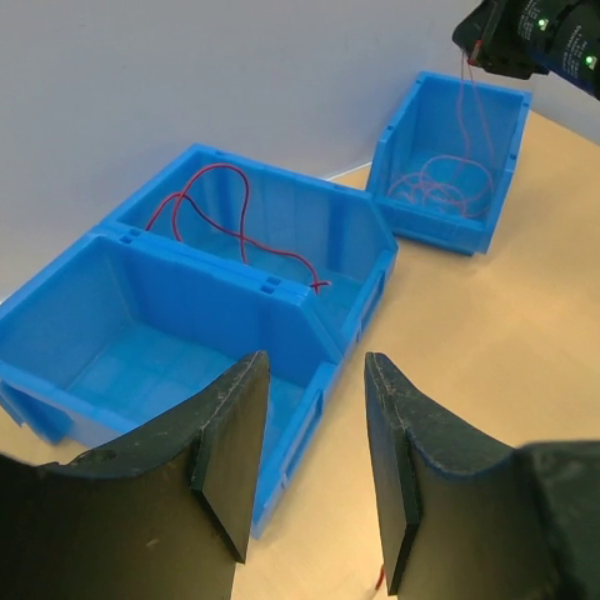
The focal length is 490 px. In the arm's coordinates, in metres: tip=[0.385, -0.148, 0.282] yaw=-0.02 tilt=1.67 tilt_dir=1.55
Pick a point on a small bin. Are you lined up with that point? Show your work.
Small bin: at (124, 328)
Spot straight below the gripper: (317, 598)
Error right in the image ≈ -0.195 m
Error up in the image ≈ 0.229 m
Image right, in the arm's axes = (cos(yaw), sin(yaw)) = (cos(-0.02), sin(-0.02)) = (1.000, -0.020)
Image up, in the arm's axes = (-sin(yaw), cos(yaw)) = (0.020, 1.000)
Move = error right × image right + error up × image up = -0.195 × (1.000, -0.020) + 0.229 × (0.020, 1.000) = (-0.190, 0.233) m
New position = tip + move = (0.385, -0.148) + (-0.190, 0.233) = (0.195, 0.085) m
Distance to move = √((-0.190)² + 0.233²) = 0.301 m
Lined up (within 0.02 m)? 0.301 ≥ 0.02, so no
